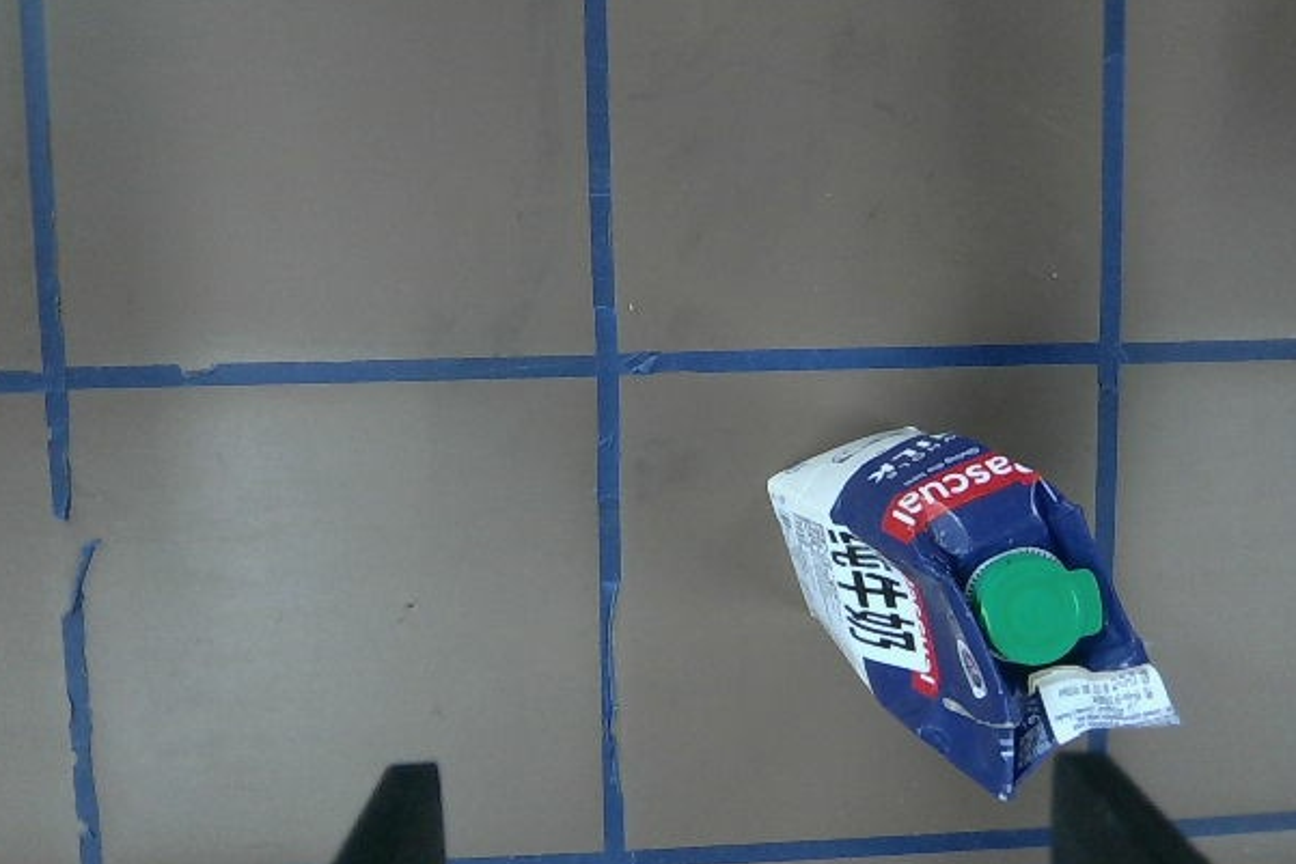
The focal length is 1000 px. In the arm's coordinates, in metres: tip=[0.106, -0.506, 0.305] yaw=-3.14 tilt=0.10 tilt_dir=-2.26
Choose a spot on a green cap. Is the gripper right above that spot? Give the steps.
Green cap: at (1038, 606)
Where the gripper would land: (651, 520)
Offset right in the picture ~ 0.101 m
Offset up in the picture ~ -0.002 m
Picture right, in the arm's axes = (cos(yaw), sin(yaw)) = (cos(-3.14), sin(-3.14)) = (-1.000, -0.002)
Picture up, in the arm's axes = (-sin(yaw), cos(yaw)) = (0.002, -1.000)
Move = offset right * picture right + offset up * picture up = 0.101 * (-1.000, -0.002) + (-0.002) * (0.002, -1.000) = (-0.101, 0.002) m
Goal = tip + move = (0.106, -0.506) + (-0.101, 0.002) = (0.005, -0.504) m
Length of the move = sqrt((-0.101)**2 + 0.002**2) = 0.101 m
Lined up (within 0.02 m)? 0.101 >= 0.02, so no
